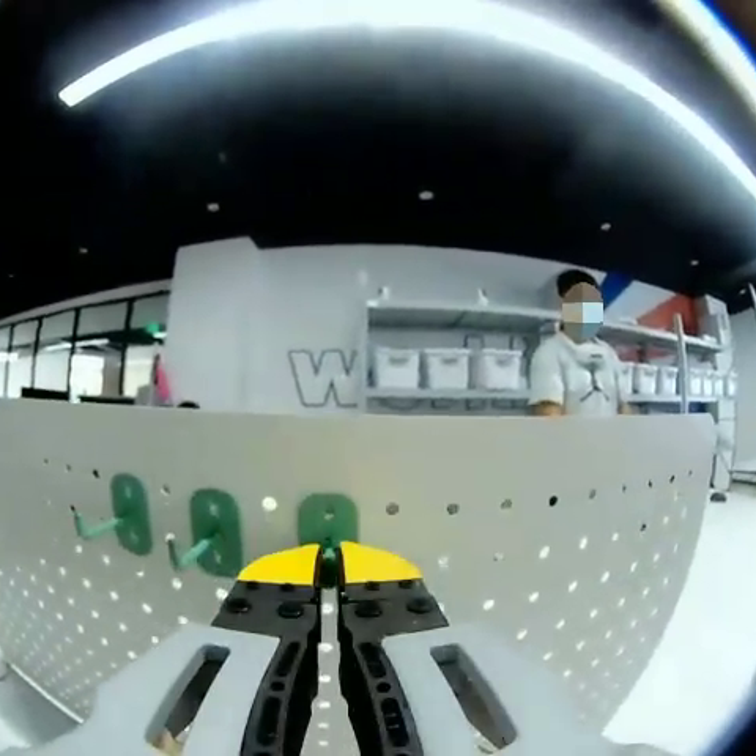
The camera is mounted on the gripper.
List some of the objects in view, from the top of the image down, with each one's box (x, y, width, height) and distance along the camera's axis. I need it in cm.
- white shelf: [367, 301, 354, 53], 216.7 cm
- white storage bin: [373, 346, 48, 43], 201.2 cm
- white storage bin: [424, 348, 45, 43], 199.1 cm
- white storage bin: [476, 348, 47, 43], 189.3 cm
- green hook: [167, 534, 49, 38], 12.9 cm

